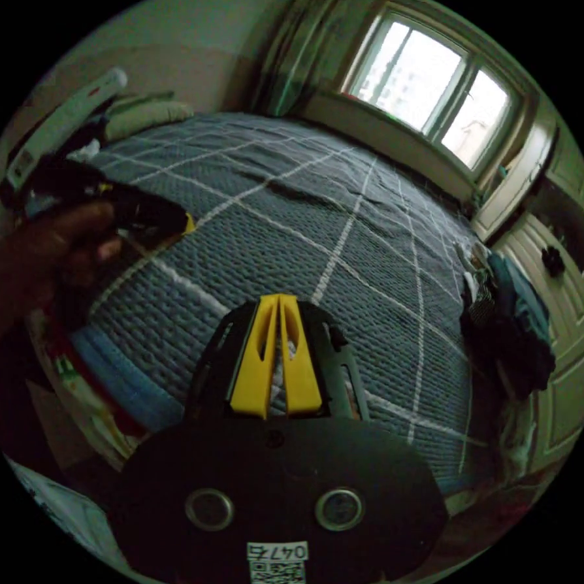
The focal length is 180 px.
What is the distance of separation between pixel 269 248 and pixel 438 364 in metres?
0.36

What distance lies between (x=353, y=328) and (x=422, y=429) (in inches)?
7.81

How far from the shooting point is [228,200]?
311mm

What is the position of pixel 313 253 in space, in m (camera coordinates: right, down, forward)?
(0.036, -0.063, 0.298)

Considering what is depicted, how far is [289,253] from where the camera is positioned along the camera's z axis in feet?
0.91

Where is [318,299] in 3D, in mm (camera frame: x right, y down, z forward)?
(35, 10, 244)

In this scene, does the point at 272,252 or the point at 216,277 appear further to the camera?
the point at 272,252

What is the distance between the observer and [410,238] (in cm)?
51.3

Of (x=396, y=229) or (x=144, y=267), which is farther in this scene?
(x=396, y=229)

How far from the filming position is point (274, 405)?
0.15 meters

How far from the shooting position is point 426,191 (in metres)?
1.41

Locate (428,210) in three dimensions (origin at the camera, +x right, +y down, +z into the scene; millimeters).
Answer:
(851, -517, 905)

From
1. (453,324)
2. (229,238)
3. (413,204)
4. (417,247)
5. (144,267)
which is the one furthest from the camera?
(413,204)

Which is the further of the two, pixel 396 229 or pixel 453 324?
pixel 396 229

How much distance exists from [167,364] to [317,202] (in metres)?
0.43

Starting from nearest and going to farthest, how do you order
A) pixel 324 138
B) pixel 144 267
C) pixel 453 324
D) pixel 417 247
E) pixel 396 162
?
1. pixel 144 267
2. pixel 453 324
3. pixel 417 247
4. pixel 324 138
5. pixel 396 162

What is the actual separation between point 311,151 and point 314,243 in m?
0.68

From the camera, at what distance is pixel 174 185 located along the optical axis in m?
0.29

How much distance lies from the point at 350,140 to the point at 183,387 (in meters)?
2.27

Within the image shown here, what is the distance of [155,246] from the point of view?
205 millimetres

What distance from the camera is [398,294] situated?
0.33 metres

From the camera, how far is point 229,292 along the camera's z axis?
206mm

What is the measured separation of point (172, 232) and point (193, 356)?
0.600 ft
